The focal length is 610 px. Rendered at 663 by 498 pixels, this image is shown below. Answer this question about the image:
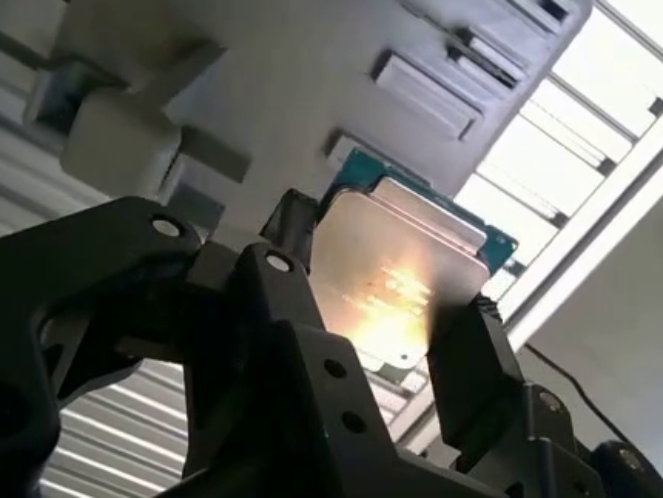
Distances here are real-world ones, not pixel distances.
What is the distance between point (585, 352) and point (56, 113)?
130.7cm

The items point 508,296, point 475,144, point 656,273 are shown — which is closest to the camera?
point 475,144

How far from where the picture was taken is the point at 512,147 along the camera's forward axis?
0.34m

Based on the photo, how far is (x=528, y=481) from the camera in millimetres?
89

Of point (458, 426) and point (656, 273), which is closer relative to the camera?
point (458, 426)

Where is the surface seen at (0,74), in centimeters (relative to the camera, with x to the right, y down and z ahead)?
(-17.1, -9.0, 33.1)

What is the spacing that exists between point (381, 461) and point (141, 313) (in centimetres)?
5.0

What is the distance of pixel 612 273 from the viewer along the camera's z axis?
1.26 metres

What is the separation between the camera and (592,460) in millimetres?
108

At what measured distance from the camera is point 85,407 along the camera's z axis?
0.43m

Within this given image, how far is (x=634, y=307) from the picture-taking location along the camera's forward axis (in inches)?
51.13

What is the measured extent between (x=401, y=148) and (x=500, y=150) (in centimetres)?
5.7

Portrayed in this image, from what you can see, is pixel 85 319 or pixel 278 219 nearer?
pixel 85 319

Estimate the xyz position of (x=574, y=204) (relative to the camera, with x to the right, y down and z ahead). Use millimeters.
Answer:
(143, -26, 354)

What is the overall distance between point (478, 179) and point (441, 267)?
223 mm

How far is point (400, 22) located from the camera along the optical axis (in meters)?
0.31

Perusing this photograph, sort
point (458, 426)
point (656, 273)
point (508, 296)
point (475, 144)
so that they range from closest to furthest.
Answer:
point (458, 426), point (475, 144), point (508, 296), point (656, 273)

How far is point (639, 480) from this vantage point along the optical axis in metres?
0.10

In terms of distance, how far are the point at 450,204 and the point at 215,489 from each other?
0.09m

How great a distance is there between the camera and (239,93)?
325 mm

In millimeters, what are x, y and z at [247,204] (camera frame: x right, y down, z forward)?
(-47, -25, 353)

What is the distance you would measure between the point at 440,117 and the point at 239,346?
0.808ft

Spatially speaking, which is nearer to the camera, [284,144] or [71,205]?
[284,144]
